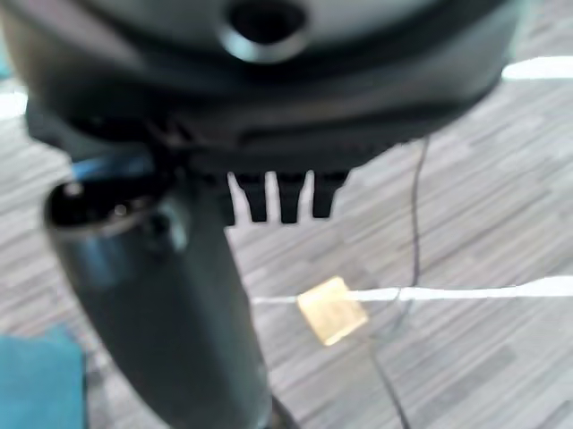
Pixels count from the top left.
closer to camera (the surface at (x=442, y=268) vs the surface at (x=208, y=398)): the surface at (x=208, y=398)
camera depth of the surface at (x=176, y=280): 77 millimetres
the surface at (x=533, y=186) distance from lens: 852 millimetres
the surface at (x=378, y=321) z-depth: 695 millimetres
